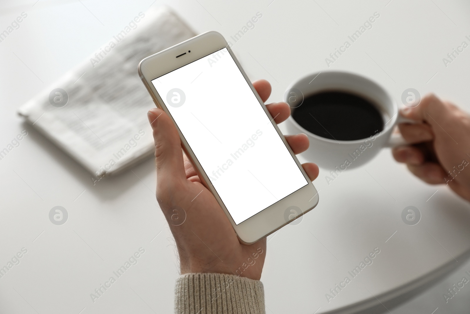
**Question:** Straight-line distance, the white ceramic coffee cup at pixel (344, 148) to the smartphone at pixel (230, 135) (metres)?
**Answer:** 0.095

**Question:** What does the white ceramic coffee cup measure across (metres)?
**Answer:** 0.102

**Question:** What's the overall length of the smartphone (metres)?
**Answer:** 0.172

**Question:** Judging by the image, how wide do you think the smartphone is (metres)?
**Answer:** 0.075

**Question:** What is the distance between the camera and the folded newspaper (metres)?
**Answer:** 0.467

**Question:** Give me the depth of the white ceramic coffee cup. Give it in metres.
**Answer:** 0.371

